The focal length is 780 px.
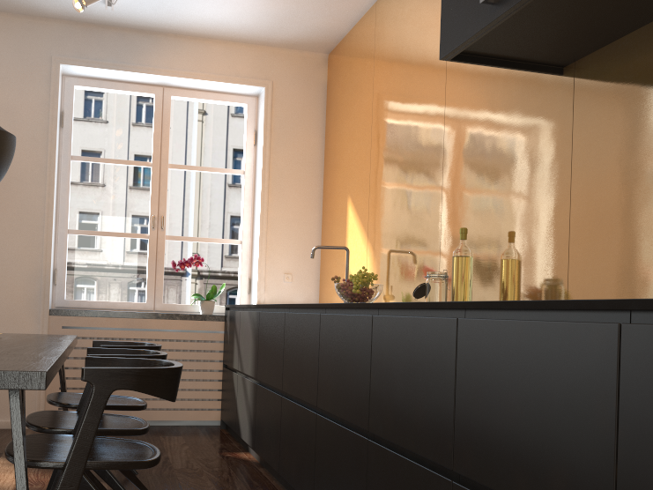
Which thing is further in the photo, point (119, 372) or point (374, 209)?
point (374, 209)

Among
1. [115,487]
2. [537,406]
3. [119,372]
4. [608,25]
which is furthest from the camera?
[115,487]

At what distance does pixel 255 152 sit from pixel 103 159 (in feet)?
3.67

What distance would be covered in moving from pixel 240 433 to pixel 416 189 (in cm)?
186

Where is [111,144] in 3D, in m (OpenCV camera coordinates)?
(-15.21, -7.11, 55.42)

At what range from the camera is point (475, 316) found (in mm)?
1886

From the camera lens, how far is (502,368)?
170 centimetres

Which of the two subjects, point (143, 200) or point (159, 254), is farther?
point (143, 200)

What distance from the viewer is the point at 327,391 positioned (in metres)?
2.97

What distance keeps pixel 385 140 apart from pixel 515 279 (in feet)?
5.80

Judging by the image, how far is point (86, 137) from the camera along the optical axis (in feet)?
181

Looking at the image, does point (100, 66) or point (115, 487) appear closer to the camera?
point (115, 487)

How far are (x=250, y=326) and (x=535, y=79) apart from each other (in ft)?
7.44

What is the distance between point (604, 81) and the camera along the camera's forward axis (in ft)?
8.57

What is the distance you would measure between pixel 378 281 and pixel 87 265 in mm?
52406

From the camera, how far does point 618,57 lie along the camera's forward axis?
8.37 feet

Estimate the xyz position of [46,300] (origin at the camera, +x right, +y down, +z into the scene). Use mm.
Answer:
(-1901, 379, 5235)

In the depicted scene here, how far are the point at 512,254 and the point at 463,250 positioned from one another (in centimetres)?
22

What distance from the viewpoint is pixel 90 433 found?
7.03 feet

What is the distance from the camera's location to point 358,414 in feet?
8.55

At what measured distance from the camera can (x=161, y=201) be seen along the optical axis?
5748 millimetres

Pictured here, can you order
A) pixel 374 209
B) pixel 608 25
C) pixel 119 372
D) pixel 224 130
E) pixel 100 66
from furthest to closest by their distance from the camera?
1. pixel 224 130
2. pixel 100 66
3. pixel 374 209
4. pixel 608 25
5. pixel 119 372

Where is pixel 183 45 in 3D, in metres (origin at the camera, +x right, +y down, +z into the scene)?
(-1.02, -1.42, 5.65)
